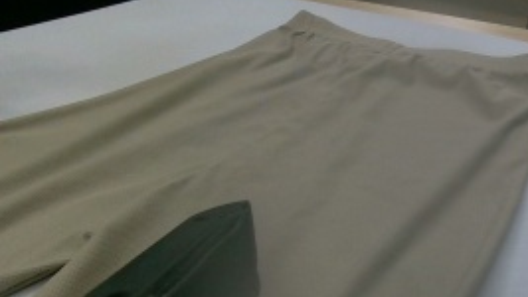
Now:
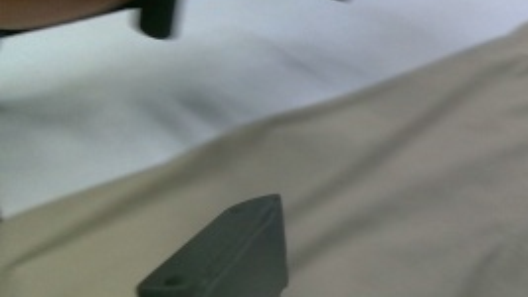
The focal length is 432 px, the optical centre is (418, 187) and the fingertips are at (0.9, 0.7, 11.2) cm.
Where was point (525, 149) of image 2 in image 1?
[241, 115]
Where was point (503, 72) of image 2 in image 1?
[240, 67]
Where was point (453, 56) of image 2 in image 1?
[199, 62]
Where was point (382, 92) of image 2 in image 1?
[121, 95]
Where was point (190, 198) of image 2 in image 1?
out of view
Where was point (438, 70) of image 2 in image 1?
[180, 73]
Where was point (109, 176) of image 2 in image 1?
out of view
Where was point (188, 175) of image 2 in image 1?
out of view
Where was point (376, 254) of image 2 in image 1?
[75, 202]
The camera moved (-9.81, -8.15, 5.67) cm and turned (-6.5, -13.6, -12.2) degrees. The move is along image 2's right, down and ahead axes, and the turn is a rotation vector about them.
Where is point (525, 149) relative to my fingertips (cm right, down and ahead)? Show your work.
In image 1: (241, 115)
Lens distortion: small
With the camera's turn undone = (241, 115) rotated by (6.5, 13.6, 12.2) degrees = (371, 45)
Shift in x = 371 - 525 = -154 px
Pixels from centre = 371 - 418 = -47 px
Depth = (focal length · move right - pixels from centre · move ahead) / shift = (432 · (-9.81) - (-47) · 5.67) / (-154) = (-4237.92 - (-266.49)) / (-154) = -3971.43 / (-154) = 25.8 cm
Right of the camera = (x - centre x) · depth / focal length = (525 - 418) · 25.8 / 432 = 6.4 cm
Down from the camera = (y - centre y) · depth / focal length = (149 - 187) · 25.8 / 432 = -2.3 cm
From the fingertips = (right, down, depth) - fingertips = (6.4, -2.3, 25.8) - (0.9, 0.7, 11.2) = (5.5, -3.0, 14.6) cm
Between the fingers? no
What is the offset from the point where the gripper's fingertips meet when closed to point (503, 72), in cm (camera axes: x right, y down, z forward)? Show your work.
In image 1: (240, 67)
Lens distortion: small
With the camera's turn undone = (240, 67) rotated by (6.5, 13.6, 12.2) degrees = (379, -3)
Shift in x = 379 - 503 = -124 px
Pixels from centre = 379 - 418 = -39 px
Depth = (focal length · move right - pixels from centre · move ahead) / shift = (432 · (-9.81) - (-39) · 5.67) / (-124) = (-4237.92 - (-221.13)) / (-124) = -4016.79 / (-124) = 32.4 cm
Right of the camera = (x - centre x) · depth / focal length = (503 - 418) · 32.4 / 432 = 6.4 cm
Down from the camera = (y - centre y) · depth / focal length = (72 - 187) · 32.4 / 432 = -8.6 cm
From the fingertips = (right, down, depth) - fingertips = (6.4, -8.6, 32.4) - (0.9, 0.7, 11.2) = (5.5, -9.3, 21.2) cm
Between the fingers? no
